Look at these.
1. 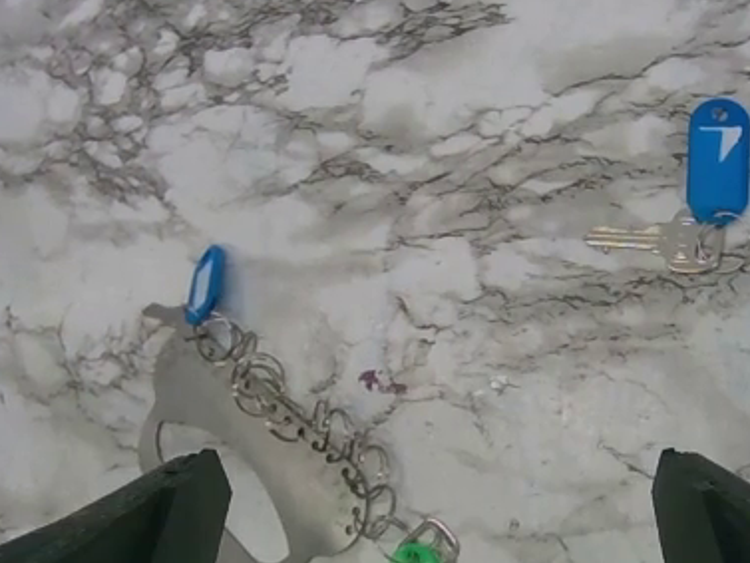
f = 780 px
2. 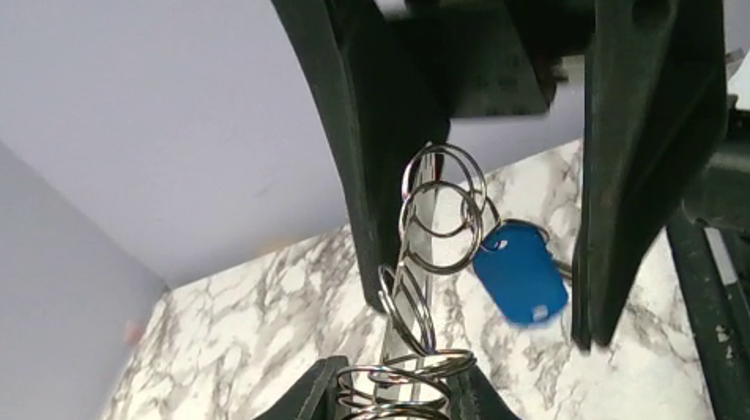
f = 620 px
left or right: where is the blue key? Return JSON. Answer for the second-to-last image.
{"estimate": "right"}
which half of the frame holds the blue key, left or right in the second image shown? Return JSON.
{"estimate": "right"}
